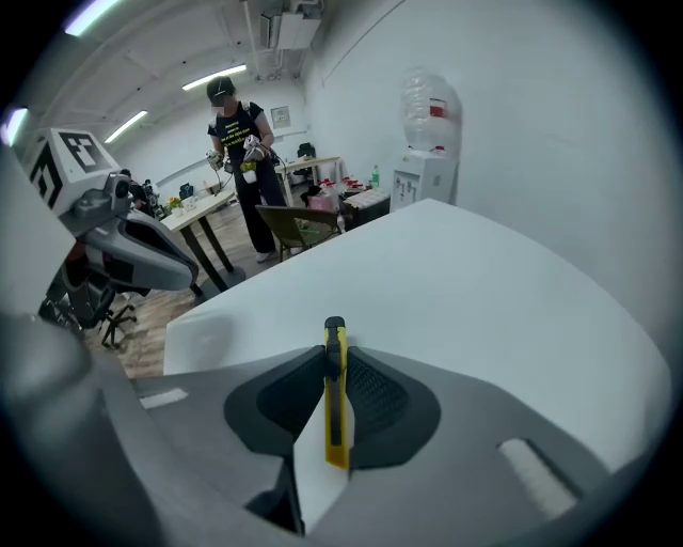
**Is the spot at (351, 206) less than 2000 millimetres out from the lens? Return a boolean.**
true

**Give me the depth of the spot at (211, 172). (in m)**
Somewhere near 3.133 metres.

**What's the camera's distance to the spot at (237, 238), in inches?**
It's 83.2 inches away.

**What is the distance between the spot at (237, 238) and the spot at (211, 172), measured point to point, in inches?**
Straight line: 113.7 inches.

